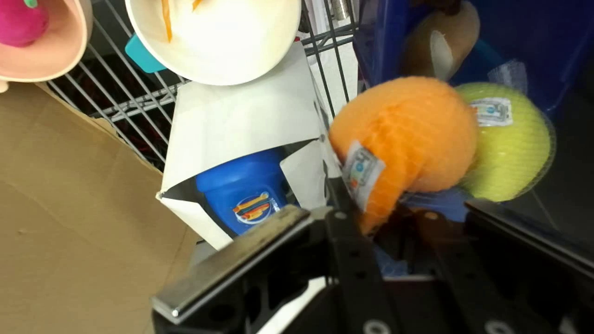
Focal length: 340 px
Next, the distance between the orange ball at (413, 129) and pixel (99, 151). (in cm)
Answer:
roughly 35.7 cm
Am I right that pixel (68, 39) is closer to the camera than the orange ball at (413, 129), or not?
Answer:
No.
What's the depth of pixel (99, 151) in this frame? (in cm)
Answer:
Somewhere near 37.5 cm.
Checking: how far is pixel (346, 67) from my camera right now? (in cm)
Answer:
Roughly 37.5 cm.
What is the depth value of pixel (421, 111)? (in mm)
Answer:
135 mm.
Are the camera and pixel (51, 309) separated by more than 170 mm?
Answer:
Yes.
